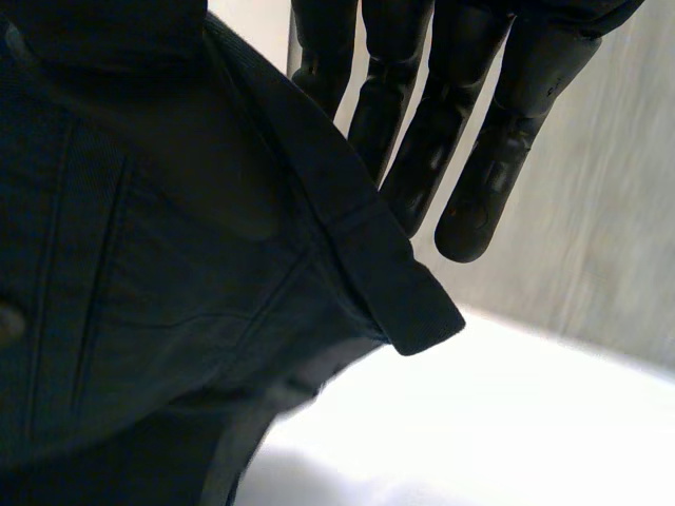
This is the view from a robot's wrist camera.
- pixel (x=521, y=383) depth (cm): 44.1
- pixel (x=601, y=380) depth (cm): 46.9
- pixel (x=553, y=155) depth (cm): 54.1
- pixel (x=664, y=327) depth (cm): 48.3
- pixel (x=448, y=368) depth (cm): 46.2
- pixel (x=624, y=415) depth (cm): 40.0
